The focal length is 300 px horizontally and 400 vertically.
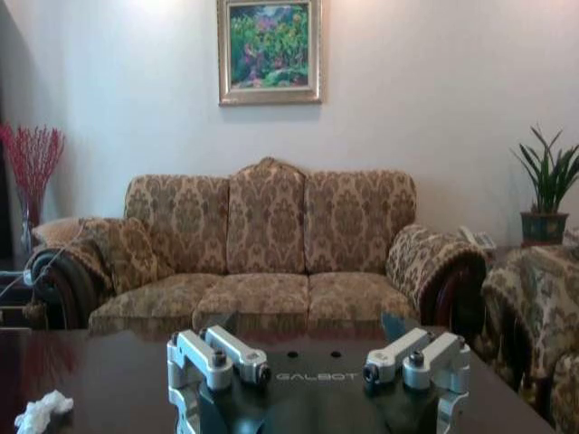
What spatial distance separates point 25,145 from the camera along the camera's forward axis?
7.249 feet

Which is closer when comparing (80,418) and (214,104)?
(80,418)

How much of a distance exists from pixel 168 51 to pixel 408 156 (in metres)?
1.962

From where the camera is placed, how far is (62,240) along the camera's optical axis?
1838 mm

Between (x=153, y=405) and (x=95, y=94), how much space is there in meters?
2.381

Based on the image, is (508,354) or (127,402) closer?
(127,402)

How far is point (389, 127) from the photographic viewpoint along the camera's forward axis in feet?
7.354

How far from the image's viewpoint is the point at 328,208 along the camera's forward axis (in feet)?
6.452

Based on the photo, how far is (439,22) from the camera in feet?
7.125

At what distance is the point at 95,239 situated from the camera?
161.5 centimetres

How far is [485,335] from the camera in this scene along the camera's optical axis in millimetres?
1366

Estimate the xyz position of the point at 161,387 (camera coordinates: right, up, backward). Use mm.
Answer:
(-313, -300, -692)

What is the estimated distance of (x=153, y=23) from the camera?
7.458ft

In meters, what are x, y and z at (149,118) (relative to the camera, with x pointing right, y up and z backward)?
(-1.138, 0.604, -2.321)

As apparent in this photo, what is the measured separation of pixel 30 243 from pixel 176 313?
162.6 cm

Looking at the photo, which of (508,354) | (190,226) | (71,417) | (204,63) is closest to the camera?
(71,417)

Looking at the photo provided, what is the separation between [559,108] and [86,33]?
12.003 feet

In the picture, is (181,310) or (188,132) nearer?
(181,310)

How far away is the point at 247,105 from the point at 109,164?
3.871 feet

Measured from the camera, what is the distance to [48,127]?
7.773 feet

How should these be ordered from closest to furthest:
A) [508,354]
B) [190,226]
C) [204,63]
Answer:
[508,354]
[190,226]
[204,63]

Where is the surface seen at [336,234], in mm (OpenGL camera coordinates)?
(294, -72, -1941)

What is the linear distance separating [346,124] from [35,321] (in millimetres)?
2122
